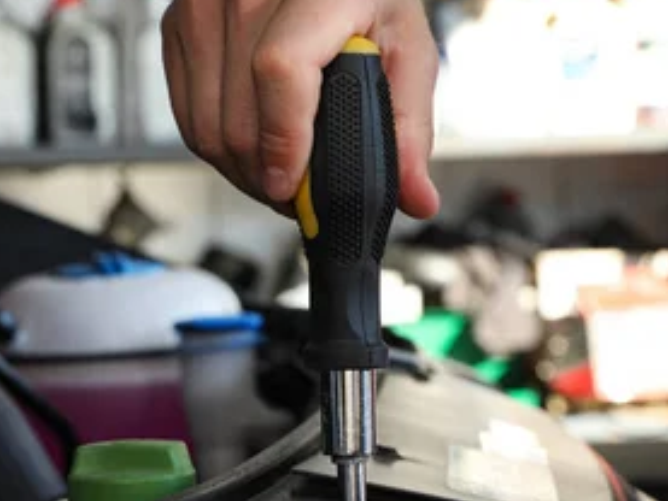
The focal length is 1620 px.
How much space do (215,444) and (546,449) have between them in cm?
25

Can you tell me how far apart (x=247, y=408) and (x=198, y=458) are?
5 cm

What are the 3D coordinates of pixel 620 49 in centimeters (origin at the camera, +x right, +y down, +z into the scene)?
(55, -39, 314)

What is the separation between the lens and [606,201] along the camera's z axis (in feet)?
12.0

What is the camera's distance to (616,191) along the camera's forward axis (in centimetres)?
366

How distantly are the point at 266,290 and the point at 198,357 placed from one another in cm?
244

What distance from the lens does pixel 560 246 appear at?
343 cm

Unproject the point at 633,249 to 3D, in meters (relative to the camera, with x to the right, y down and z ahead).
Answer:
(0.63, 0.00, 3.41)

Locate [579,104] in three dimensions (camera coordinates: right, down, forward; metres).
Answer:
(0.48, -0.28, 3.15)

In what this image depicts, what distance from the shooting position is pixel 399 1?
730 mm

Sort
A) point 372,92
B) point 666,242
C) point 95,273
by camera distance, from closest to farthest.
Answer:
point 372,92
point 95,273
point 666,242

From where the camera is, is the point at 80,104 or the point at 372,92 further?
the point at 80,104

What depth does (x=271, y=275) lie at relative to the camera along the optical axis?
3.59 meters

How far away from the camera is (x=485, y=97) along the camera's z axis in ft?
10.3

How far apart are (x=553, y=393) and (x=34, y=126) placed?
1.12m

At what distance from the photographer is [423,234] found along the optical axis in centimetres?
326

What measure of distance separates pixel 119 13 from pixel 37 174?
390 millimetres

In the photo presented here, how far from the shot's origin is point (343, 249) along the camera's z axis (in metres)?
0.66

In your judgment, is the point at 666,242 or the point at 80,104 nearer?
the point at 80,104

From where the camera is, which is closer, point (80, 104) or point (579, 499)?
point (579, 499)

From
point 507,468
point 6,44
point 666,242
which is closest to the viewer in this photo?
point 507,468

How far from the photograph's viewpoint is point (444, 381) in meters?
1.05

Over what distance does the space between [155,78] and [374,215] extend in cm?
252
